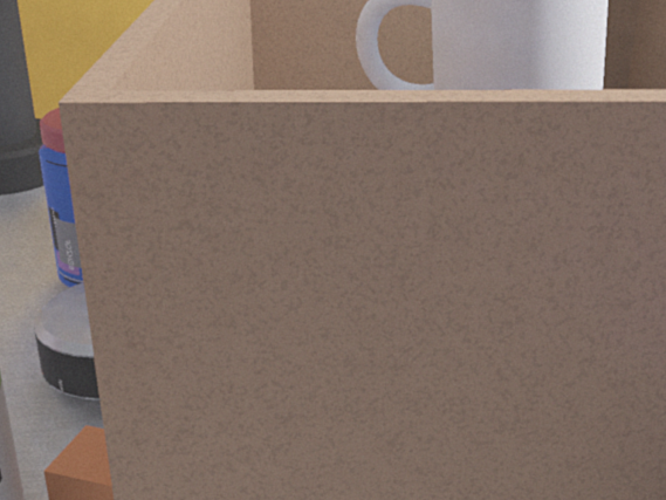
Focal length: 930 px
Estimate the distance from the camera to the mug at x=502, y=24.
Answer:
Roughly 14.9 in
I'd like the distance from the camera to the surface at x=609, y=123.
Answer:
Roughly 8.8 in
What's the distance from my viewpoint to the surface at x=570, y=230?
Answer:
Roughly 9.3 in
